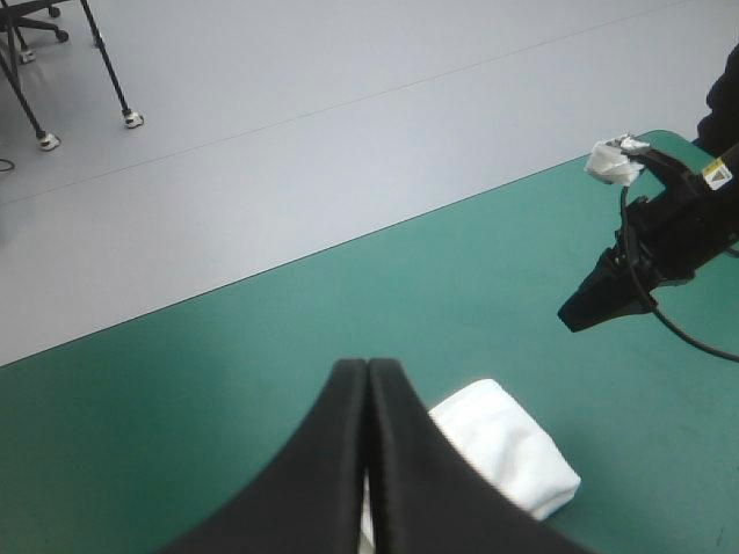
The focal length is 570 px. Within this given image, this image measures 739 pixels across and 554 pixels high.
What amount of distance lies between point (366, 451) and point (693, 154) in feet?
3.212

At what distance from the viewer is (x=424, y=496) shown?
0.234 ft

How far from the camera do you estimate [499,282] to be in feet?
2.441

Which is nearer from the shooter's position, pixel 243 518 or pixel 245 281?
pixel 243 518

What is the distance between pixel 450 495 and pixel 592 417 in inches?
23.39

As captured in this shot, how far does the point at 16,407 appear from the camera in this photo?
26.07 inches

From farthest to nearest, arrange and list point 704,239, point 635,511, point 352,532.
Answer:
1. point 635,511
2. point 704,239
3. point 352,532

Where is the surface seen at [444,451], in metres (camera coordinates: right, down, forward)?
(0.011, 0.025, 0.084)

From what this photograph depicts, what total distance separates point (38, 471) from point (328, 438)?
0.646m

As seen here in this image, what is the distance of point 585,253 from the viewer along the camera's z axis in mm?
770

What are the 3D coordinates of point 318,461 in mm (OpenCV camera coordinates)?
(-7, 25, 80)

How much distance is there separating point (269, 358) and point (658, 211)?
44.6 centimetres

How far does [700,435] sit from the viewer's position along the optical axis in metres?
0.592

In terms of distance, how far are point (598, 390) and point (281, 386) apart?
0.347 m

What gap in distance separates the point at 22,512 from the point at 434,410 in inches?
16.62

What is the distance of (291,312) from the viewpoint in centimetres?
73.2

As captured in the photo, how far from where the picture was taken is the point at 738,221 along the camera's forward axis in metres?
0.395

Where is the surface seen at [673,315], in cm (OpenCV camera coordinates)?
(36.0, 4.5, 69.2)

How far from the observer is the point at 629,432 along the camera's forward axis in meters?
0.597

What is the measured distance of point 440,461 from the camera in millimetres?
80

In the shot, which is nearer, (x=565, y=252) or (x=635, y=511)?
(x=635, y=511)

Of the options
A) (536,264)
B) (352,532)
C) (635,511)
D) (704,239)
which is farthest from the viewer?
(536,264)

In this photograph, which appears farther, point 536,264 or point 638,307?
point 536,264
